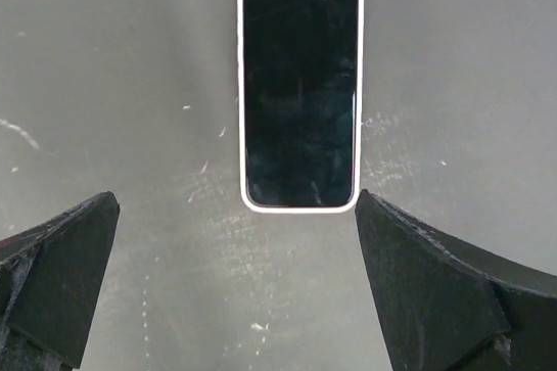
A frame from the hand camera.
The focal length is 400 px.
Tool tip moves 8.1 inches along its heading. Still short of the phone at (300, 12) afterwards?
no
Left or right: which way must the jaws travel to line up with the phone at (300, 12)?
Looks like right.
